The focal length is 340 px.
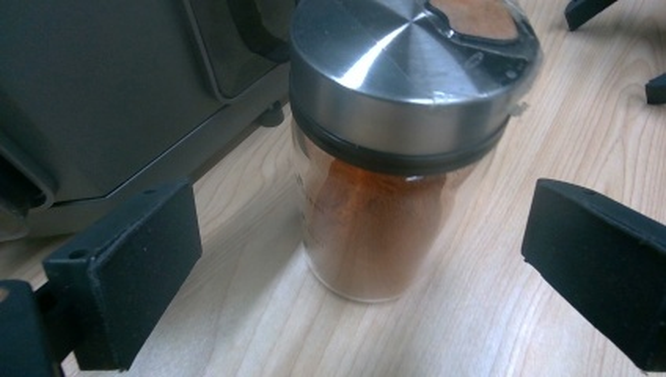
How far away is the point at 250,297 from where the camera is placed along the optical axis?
118 millimetres

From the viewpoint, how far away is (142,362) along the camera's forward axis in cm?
10.6

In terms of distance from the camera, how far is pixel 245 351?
10.9cm

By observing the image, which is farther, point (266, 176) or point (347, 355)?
point (266, 176)

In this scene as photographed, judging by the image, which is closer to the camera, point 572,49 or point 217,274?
point 217,274

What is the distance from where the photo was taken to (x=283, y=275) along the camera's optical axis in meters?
0.123

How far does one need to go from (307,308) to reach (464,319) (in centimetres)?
5.5

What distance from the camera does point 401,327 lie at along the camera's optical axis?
0.379 feet

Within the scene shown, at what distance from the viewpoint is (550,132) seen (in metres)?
0.166

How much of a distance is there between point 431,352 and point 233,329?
6.6 centimetres

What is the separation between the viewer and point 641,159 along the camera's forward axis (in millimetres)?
161

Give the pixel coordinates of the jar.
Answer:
[385, 165]

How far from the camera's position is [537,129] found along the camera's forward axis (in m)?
0.166

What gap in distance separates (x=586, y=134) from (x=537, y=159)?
0.035 m

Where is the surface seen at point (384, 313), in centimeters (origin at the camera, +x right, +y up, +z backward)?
(1.8, -4.3, -11.8)

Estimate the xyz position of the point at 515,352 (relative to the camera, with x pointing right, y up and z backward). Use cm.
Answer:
(6.2, -5.5, -11.4)

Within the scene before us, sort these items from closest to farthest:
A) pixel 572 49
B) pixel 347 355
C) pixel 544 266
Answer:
pixel 544 266, pixel 347 355, pixel 572 49
